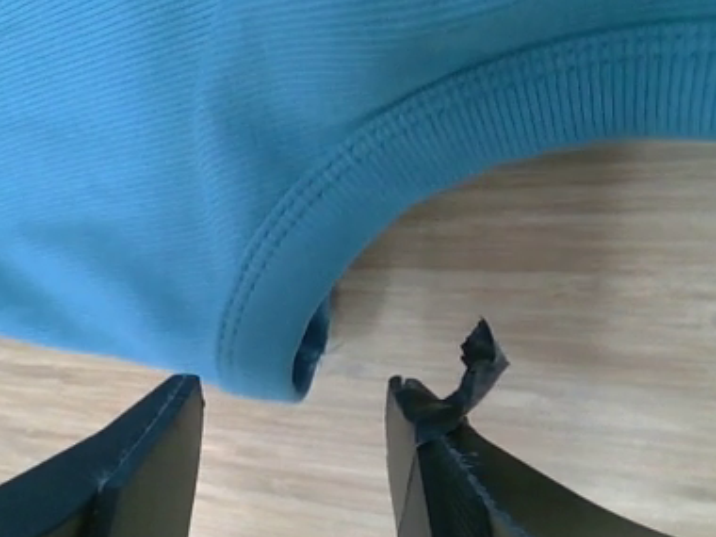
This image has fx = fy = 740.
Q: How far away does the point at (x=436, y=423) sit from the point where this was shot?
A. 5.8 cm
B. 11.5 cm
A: B
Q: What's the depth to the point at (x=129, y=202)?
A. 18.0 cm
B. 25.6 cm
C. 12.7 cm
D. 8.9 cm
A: A
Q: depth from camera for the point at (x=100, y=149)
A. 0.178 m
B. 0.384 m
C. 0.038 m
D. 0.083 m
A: A
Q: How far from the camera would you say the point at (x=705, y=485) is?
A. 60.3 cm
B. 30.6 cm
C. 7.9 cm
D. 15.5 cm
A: D
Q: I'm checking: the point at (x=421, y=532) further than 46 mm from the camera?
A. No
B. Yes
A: B
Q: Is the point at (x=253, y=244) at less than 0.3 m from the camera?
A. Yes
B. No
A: A
